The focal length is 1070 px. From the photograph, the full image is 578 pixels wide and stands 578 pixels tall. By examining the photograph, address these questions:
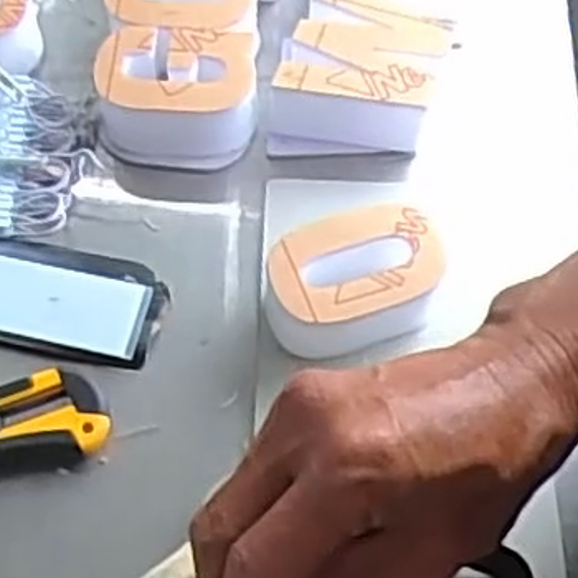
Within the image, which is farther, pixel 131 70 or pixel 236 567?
pixel 131 70

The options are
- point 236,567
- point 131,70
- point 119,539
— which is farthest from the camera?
point 131,70

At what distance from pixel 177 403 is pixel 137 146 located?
15.0 cm

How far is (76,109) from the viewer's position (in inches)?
22.98

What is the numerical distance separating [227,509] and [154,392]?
0.202 metres

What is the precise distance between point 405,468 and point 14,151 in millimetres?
344

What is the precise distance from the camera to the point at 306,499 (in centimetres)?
30.2

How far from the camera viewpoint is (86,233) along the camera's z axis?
554mm

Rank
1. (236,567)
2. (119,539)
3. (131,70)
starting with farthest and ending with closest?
1. (131,70)
2. (119,539)
3. (236,567)

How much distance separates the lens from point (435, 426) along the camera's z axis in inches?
12.38

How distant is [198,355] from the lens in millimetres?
530

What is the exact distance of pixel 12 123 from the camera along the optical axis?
0.576 m

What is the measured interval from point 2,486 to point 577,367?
0.283 metres

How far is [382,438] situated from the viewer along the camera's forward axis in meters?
0.305

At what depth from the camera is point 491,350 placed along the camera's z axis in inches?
13.78

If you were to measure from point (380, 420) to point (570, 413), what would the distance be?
66 millimetres

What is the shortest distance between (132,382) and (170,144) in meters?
0.137

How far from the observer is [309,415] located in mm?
316

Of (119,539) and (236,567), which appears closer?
(236,567)

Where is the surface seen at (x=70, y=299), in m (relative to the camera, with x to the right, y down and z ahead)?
(-0.110, 0.005, 0.533)

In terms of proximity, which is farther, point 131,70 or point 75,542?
point 131,70

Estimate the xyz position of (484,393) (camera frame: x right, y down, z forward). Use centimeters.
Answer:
(5.9, 3.2, 33.3)

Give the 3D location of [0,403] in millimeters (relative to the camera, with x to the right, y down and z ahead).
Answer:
(-134, 53, 497)
